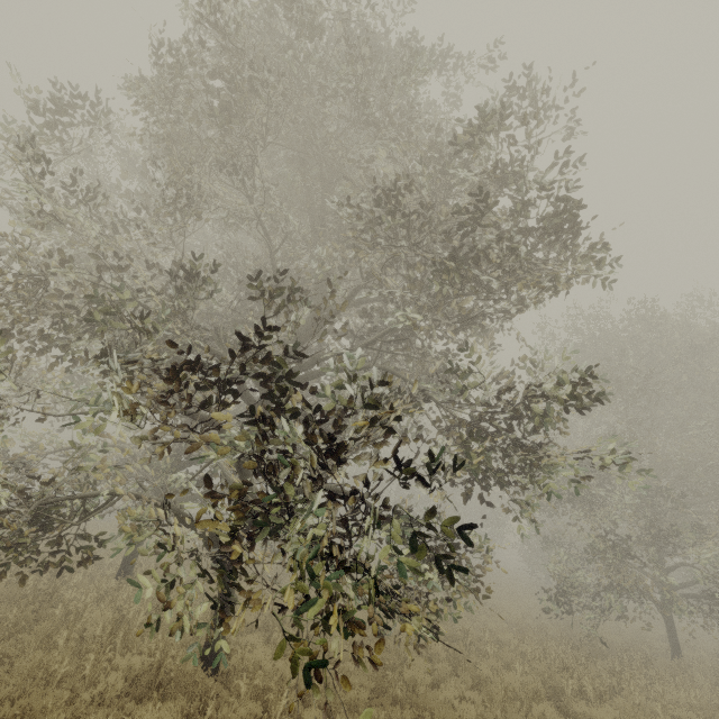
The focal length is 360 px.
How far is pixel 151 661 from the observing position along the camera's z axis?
6.28m

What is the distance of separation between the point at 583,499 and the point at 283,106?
53.2 feet

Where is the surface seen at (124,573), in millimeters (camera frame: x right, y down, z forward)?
(-6823, 6204, 10422)

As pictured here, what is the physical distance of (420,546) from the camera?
10.7 ft

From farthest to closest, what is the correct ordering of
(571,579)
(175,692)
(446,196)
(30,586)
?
(571,579) > (30,586) > (446,196) > (175,692)

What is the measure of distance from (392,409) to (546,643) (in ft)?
43.0

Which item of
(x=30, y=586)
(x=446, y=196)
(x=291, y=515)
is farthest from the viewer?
(x=30, y=586)

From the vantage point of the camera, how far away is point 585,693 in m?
8.66

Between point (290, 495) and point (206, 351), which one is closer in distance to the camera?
point (290, 495)

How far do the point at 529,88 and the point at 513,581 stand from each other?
3450 cm

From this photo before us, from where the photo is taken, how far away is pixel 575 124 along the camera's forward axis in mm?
7188

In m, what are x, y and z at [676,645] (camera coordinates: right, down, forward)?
(11.90, 10.72, 13.48)

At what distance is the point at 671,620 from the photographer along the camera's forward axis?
1379 centimetres

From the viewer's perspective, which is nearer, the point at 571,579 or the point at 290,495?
the point at 290,495

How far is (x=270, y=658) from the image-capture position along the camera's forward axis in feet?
24.6

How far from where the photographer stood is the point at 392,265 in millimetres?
7895

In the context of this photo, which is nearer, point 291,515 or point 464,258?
point 291,515

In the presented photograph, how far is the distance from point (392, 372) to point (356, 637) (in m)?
6.98

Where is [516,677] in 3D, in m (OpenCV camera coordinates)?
(3.86, 7.84, 8.85)

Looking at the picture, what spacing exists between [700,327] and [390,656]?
1904 centimetres

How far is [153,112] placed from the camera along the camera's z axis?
27.8 ft

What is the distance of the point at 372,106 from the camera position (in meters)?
7.66

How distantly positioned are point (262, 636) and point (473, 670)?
5133 mm
